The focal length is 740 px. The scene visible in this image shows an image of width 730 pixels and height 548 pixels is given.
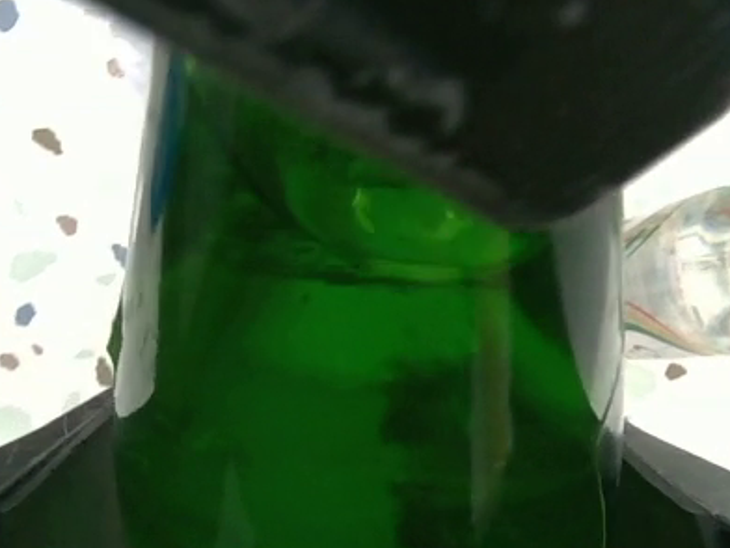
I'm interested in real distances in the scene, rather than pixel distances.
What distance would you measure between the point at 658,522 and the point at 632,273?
0.23 metres

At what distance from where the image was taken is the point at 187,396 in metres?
0.08

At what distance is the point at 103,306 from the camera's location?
1.031 ft

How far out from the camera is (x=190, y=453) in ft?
0.25

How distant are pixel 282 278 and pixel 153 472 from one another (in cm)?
2.9

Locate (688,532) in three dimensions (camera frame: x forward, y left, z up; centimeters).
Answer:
(7.6, -3.4, -2.7)

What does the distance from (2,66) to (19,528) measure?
28.7 cm

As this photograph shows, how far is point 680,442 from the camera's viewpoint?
371 mm

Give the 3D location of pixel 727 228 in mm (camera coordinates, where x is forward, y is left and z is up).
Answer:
(258, -126, 16)

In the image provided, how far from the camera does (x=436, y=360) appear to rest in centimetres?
7.3

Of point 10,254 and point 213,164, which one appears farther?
point 10,254

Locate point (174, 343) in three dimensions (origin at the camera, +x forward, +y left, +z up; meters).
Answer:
(0.079, 0.021, -0.008)

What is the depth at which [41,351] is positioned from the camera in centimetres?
30.6

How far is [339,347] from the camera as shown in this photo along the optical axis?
73 millimetres

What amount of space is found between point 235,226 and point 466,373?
0.03 m

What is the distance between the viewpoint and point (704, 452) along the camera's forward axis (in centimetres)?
37.4

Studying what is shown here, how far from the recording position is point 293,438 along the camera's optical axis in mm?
74

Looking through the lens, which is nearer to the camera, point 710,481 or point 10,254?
point 710,481

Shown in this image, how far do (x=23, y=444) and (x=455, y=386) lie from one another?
0.07 meters
